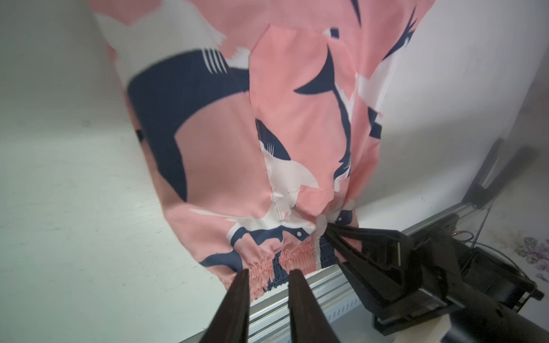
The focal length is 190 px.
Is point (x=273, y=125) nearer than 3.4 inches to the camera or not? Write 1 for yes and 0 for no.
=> 0
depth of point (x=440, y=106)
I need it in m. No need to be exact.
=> Close to 0.29 meters.
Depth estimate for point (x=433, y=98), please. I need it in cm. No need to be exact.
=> About 28 centimeters from the camera.
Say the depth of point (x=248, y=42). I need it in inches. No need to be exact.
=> Roughly 5 inches from the viewpoint.
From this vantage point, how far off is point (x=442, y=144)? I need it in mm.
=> Its depth is about 334 millimeters.
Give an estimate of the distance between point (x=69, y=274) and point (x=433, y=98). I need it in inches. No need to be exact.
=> Approximately 18 inches.
